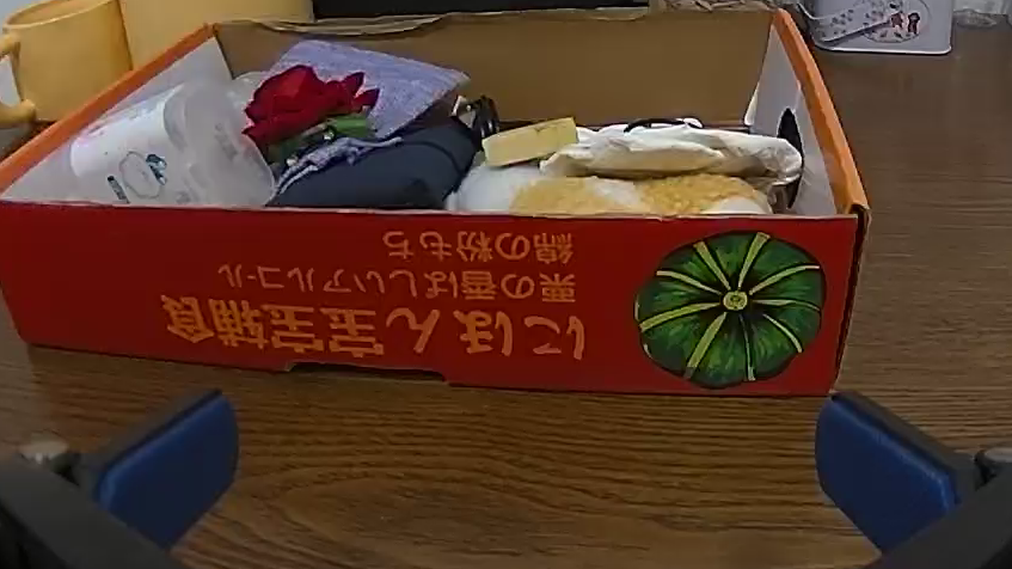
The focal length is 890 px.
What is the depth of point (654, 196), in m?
0.299
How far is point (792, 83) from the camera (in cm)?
38.1
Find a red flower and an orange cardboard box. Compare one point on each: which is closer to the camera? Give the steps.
Red flower: pixel (292, 98), depth ≈ 35.5 cm
Orange cardboard box: pixel (584, 304), depth ≈ 27.1 cm
Compare the depths: 27.1 < 35.5
Closer: orange cardboard box
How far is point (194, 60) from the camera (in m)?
0.468
